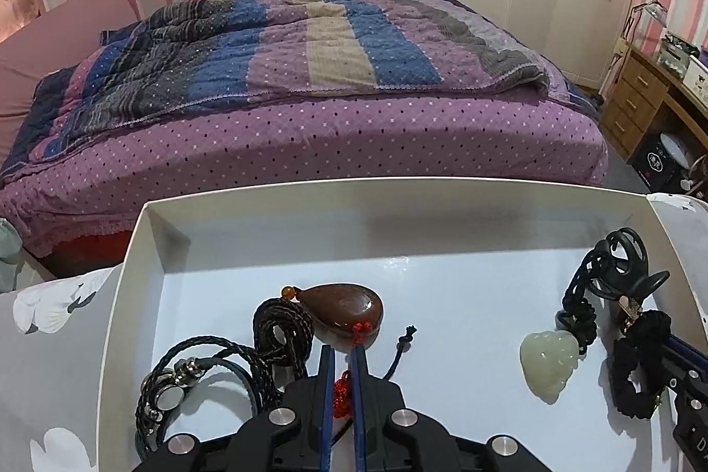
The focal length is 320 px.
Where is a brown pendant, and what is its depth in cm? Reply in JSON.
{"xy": [348, 308], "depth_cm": 13.8}
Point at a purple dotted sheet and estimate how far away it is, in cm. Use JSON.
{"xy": [514, 134], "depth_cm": 69.5}
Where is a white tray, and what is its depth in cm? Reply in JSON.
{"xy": [473, 261], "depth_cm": 16.2}
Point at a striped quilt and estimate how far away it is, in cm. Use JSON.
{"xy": [325, 35], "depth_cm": 82.6}
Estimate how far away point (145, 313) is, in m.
0.136
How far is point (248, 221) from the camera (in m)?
0.153
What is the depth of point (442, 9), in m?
1.050
